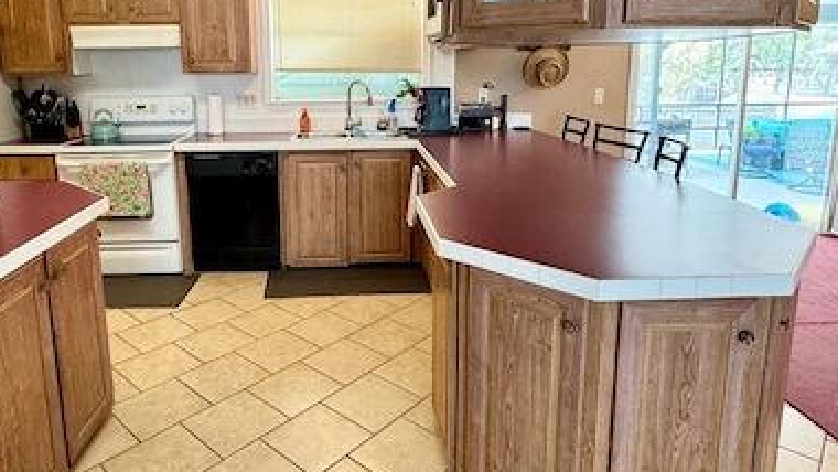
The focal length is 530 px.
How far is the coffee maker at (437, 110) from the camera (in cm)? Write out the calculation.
Endpoints: (434, 86), (434, 134)
True span ≈ 33.9 cm
Span in the image = 134 - 86 = 48 px
Distance = focal length · true span / span in the image = 530 · 33.9 / 48 = 374.3 cm
